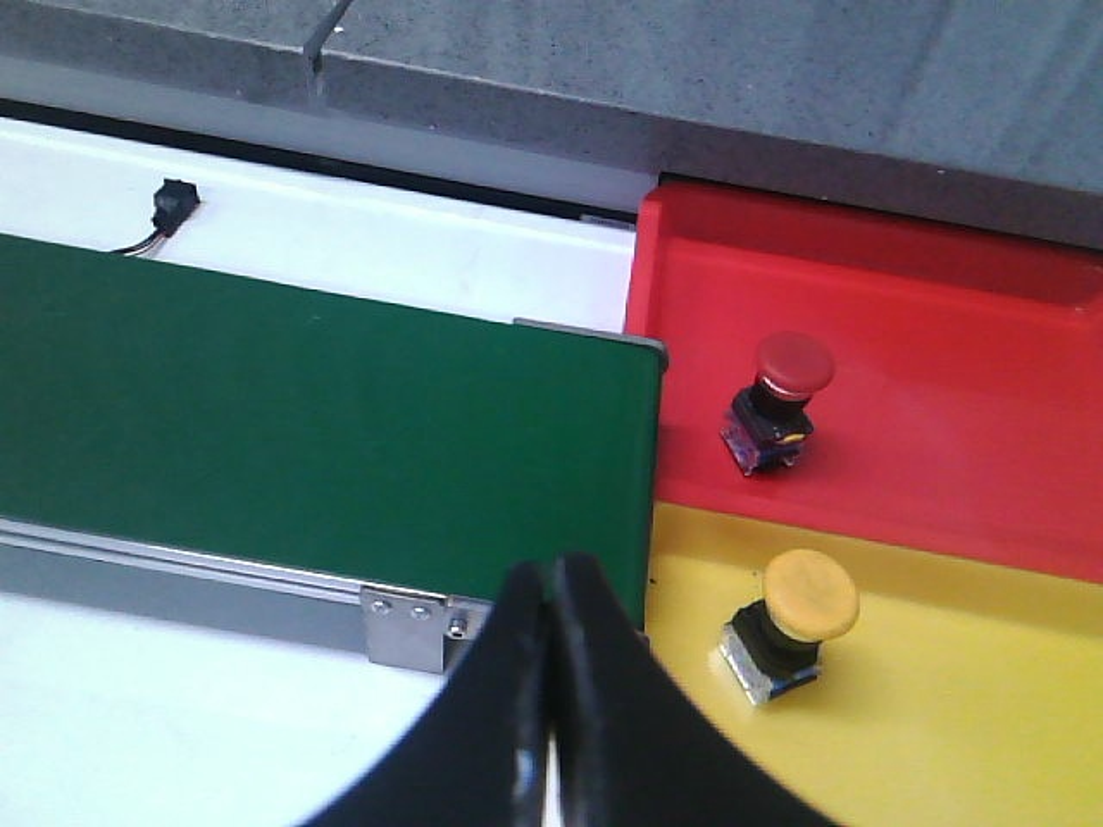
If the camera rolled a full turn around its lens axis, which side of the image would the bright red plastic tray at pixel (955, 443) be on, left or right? Right.
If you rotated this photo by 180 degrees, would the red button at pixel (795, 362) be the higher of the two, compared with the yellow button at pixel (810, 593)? No.
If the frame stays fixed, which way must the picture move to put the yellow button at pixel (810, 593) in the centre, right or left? Left.
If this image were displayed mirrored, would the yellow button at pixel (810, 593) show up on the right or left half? Left.
